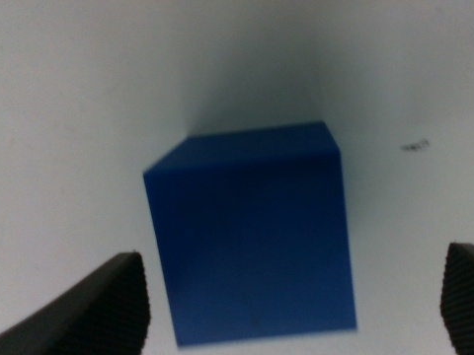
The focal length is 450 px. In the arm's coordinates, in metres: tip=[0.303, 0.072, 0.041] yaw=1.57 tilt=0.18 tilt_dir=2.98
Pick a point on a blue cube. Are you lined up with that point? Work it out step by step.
Blue cube: at (251, 237)
Going straight down, the gripper lands at: (298, 287)
Offset right in the image ~ -0.013 m
Offset up in the image ~ 0.016 m
Image right, in the arm's axes = (cos(yaw), sin(yaw)) = (cos(1.57), sin(1.57)) = (0.001, 1.000)
Image up, in the arm's axes = (-sin(yaw), cos(yaw)) = (-1.000, 0.001)
Move = offset right * image right + offset up * image up = -0.013 * (0.001, 1.000) + 0.016 * (-1.000, 0.001) = (-0.016, -0.013) m
New position = tip + move = (0.303, 0.072) + (-0.016, -0.013) = (0.287, 0.059) m
Length of the move = sqrt((-0.016)**2 + (-0.013)**2) = 0.021 m
Lined up (within 0.02 m)? 0.021 >= 0.02, so no
